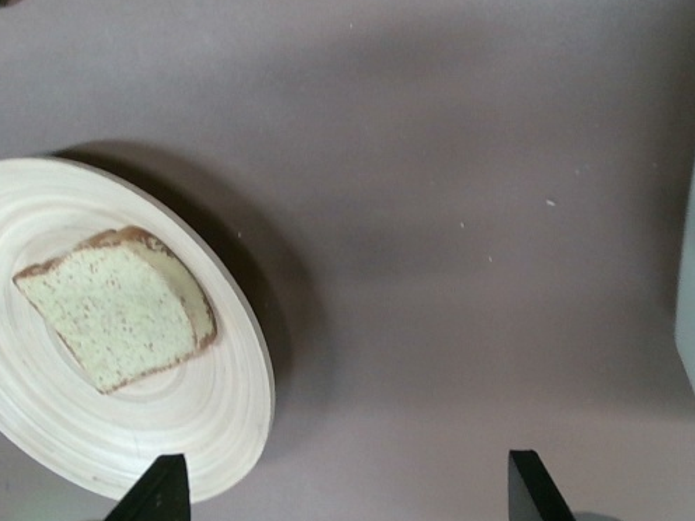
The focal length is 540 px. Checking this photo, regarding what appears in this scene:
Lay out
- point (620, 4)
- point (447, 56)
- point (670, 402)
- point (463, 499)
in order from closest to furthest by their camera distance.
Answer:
point (620, 4) < point (447, 56) < point (670, 402) < point (463, 499)

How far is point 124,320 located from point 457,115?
0.275 metres

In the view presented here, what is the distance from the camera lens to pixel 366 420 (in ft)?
1.390

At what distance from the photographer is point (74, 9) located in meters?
0.351

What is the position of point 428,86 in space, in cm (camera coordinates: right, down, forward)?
(4.5, -9.8, 30.1)

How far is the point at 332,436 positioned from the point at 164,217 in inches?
8.67

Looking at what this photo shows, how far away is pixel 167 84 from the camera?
0.353 m

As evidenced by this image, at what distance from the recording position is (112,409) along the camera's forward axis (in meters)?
0.483

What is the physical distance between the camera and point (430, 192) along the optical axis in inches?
12.88

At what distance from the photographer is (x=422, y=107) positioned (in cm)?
30.7

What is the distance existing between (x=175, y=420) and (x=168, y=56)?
0.287 meters

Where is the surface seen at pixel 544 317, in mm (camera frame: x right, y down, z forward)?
(126, 36, 338)

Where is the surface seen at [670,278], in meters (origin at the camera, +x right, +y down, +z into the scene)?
(0.188, 0.010, 0.302)

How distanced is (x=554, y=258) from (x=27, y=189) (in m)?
0.349

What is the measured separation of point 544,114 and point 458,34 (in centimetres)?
6.3

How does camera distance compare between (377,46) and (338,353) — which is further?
(338,353)

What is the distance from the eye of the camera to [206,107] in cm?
35.1

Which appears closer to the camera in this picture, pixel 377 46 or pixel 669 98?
pixel 669 98

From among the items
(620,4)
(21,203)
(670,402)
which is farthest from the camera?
(21,203)

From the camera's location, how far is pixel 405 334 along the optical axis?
1.235ft

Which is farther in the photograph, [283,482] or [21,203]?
[283,482]

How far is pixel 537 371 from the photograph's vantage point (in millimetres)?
357

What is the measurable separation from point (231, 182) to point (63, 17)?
0.479 ft
